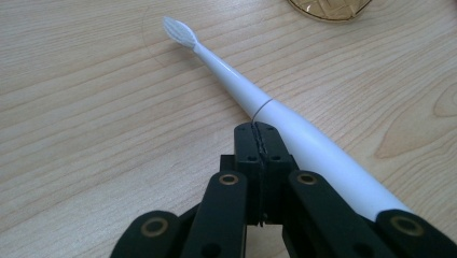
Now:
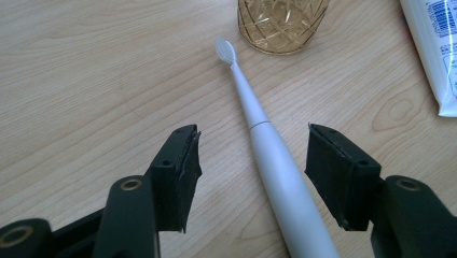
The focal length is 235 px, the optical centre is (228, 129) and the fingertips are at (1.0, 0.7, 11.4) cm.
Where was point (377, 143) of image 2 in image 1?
[440, 130]
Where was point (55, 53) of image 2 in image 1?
out of view
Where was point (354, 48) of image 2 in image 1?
[409, 28]
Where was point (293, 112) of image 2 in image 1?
[343, 83]
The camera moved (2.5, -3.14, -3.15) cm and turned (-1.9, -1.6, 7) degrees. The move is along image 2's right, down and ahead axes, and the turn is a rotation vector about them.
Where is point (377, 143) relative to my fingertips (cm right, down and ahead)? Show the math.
Match in image 1: (440, 130)
Lens distortion: small
Corrected for the turn = (440, 130) rotated by (1.9, 1.6, -7) degrees = (451, 95)
Shift in x = 451 - 377 = 74 px
Pixels from centre = 451 - 228 = 223 px
Depth = (focal length × move right - pixels from centre × move ahead) / shift = (235 × 2.5 - 223 × (-3.15)) / 74 = (587.5 - (-702.45)) / 74 = 1289.95 / 74 = 17.4 cm
Right of the camera ≈ 11.2 cm
Down from the camera ≈ 1.1 cm
Offset = (right, down, depth) - fingertips = (11.2, 1.1, 17.4) - (1.0, 0.7, 11.4) = (10.2, 0.4, 6.0) cm
Between the fingers? no
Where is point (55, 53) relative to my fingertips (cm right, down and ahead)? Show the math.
Match in image 1: out of view, so can't triangulate
Depth by eye ≈ 20.4 cm
Right of the camera ≈ -15.2 cm
Down from the camera ≈ -6.7 cm
Offset = (right, down, depth) - fingertips = (-15.2, -6.7, 20.4) - (1.0, 0.7, 11.4) = (-16.2, -7.4, 9.0) cm
Between the fingers? no
